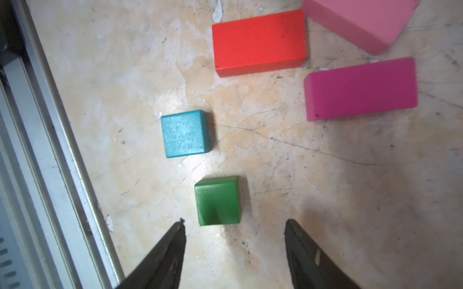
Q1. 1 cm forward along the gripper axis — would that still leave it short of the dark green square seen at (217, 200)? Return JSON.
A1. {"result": true}

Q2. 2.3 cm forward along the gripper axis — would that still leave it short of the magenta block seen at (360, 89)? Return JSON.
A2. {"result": true}

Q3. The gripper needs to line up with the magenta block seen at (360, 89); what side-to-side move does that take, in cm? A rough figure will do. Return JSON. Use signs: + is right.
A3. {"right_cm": 8}

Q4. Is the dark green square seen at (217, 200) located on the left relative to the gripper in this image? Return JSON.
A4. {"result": true}

